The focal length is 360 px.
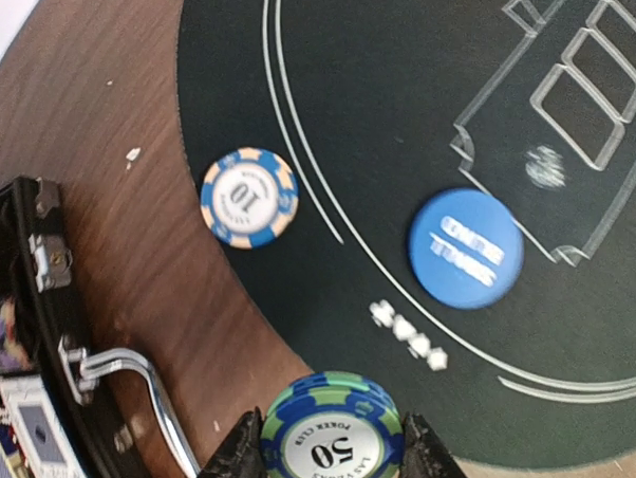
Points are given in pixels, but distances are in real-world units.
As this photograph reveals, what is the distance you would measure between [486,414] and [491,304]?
2.16 inches

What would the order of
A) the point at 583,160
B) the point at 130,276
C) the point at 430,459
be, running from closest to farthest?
the point at 430,459
the point at 583,160
the point at 130,276

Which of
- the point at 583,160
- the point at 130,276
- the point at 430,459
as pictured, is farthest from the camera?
the point at 130,276

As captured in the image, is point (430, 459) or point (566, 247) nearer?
point (430, 459)

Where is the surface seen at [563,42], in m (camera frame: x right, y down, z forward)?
(0.123, -0.100, 0.132)

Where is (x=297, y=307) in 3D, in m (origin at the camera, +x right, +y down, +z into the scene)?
(-0.009, 0.029, 0.150)

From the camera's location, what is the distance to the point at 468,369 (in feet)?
0.466

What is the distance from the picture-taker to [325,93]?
146mm

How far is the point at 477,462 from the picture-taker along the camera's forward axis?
14.3cm

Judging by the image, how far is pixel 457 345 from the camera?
14.2cm

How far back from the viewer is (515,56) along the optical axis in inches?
5.33

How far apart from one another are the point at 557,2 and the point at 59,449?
36.7 centimetres

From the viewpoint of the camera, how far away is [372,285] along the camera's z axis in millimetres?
146

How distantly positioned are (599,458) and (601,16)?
25.3cm

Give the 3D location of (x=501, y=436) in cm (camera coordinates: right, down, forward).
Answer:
(9.0, 9.7, 14.1)

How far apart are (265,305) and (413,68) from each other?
123 millimetres

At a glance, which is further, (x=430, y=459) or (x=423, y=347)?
(x=423, y=347)

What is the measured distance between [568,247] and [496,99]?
0.247ft

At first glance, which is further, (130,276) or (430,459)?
(130,276)

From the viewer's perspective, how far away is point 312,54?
0.146 metres

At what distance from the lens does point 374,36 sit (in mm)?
142

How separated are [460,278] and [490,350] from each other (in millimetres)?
38

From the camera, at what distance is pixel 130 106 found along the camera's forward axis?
15.9 centimetres
